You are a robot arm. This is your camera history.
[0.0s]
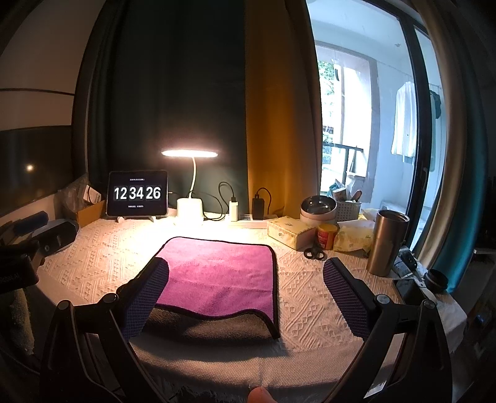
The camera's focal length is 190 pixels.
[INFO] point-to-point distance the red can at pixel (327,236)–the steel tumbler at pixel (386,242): 7 in
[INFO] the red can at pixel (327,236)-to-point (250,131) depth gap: 5 in
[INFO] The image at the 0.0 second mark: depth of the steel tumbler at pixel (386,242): 13 in
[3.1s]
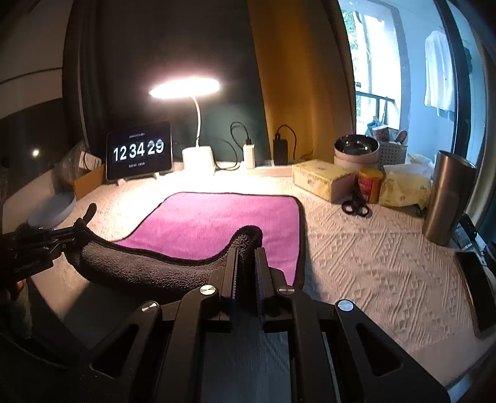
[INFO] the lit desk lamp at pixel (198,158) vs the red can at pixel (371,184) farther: the lit desk lamp
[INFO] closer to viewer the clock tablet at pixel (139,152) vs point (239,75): point (239,75)
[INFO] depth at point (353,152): 16 in
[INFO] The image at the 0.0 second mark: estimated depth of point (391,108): 62 in
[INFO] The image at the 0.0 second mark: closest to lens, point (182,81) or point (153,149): point (182,81)
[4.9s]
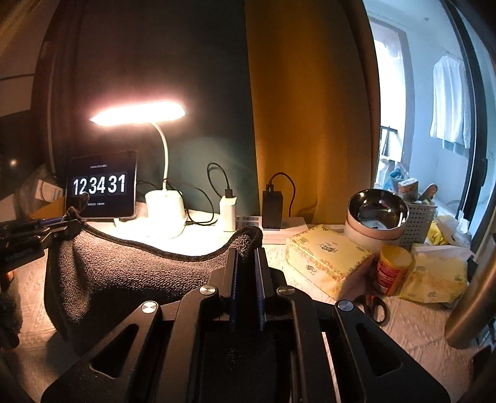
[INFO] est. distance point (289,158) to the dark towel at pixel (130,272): 14 in
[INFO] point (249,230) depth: 6 in
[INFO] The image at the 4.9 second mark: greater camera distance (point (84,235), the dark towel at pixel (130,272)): point (84,235)
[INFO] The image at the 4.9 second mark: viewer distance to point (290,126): 14 in
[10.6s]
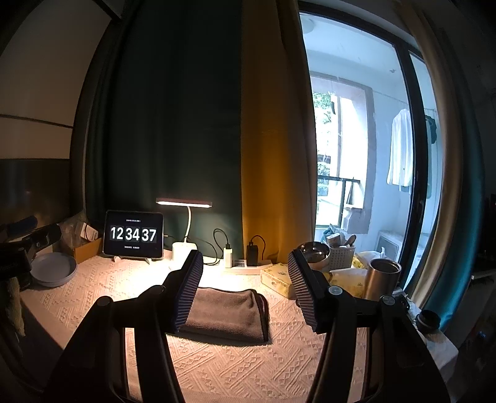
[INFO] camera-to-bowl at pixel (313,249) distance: 24 in
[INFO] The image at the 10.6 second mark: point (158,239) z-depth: 26 in
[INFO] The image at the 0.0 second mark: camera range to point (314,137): 24 in
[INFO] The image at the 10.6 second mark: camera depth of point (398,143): 56 in
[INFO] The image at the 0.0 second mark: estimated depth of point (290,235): 20 in
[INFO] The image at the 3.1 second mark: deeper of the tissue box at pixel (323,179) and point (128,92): point (128,92)
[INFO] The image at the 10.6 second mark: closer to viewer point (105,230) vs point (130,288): point (130,288)
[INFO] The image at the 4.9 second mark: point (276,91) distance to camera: 13 in
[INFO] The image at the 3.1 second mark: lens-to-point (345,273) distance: 8 in
